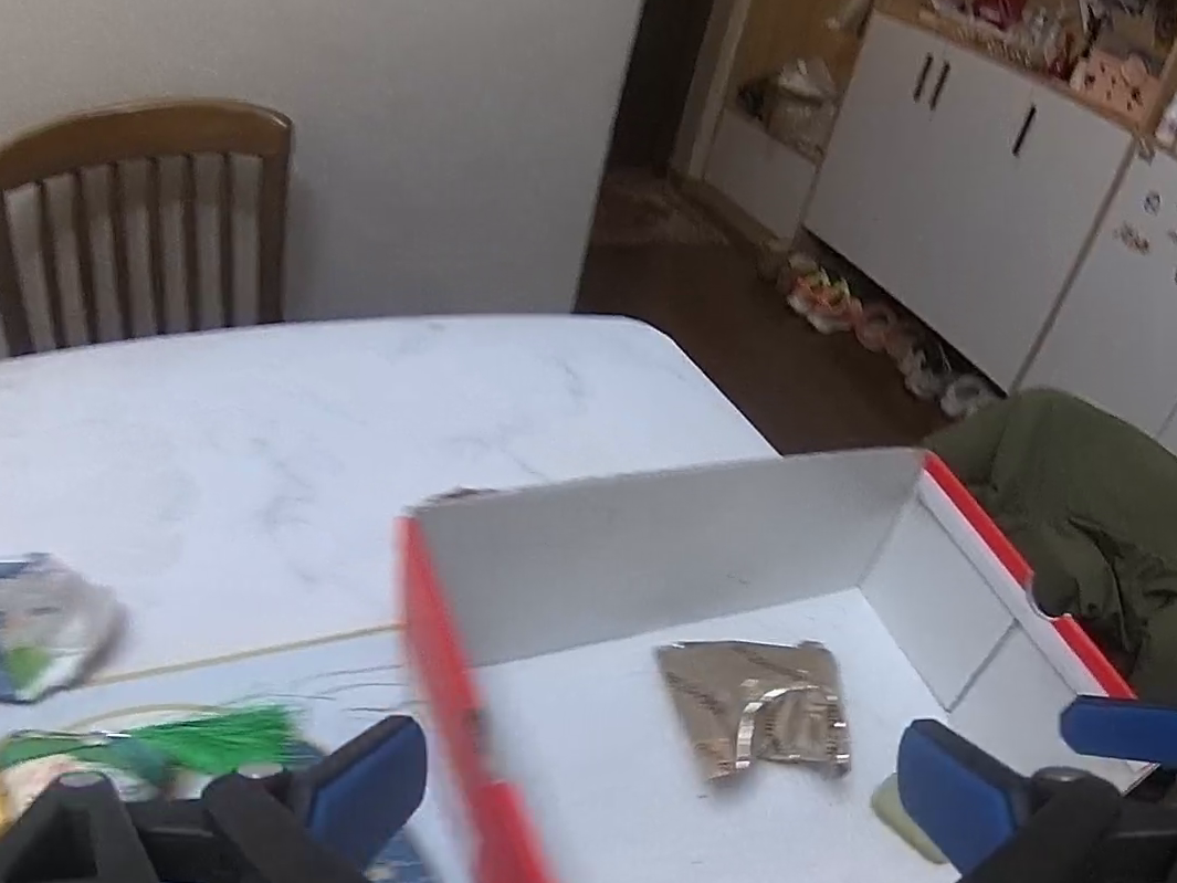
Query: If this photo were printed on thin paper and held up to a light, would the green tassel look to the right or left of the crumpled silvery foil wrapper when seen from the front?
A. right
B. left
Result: B
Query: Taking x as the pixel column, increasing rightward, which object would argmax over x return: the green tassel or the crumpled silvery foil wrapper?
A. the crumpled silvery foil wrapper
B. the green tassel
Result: A
